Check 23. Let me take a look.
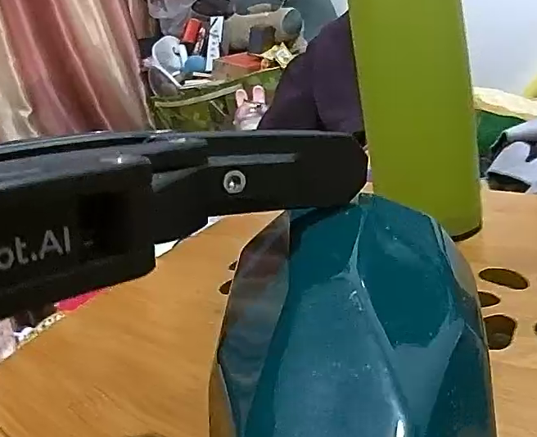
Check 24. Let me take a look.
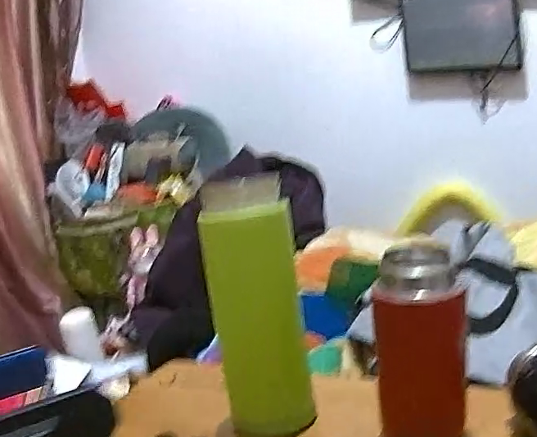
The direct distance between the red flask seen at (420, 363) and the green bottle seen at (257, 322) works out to eleven centimetres.
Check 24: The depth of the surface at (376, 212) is one hundred ninety-five centimetres.
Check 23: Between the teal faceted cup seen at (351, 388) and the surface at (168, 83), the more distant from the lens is the surface at (168, 83).
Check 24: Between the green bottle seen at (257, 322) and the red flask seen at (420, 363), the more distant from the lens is the green bottle.
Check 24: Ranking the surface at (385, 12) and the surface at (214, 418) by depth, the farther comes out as the surface at (385, 12).
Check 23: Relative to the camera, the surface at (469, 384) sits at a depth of eight centimetres.
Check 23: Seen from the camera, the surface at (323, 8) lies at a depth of one hundred eighty-eight centimetres.
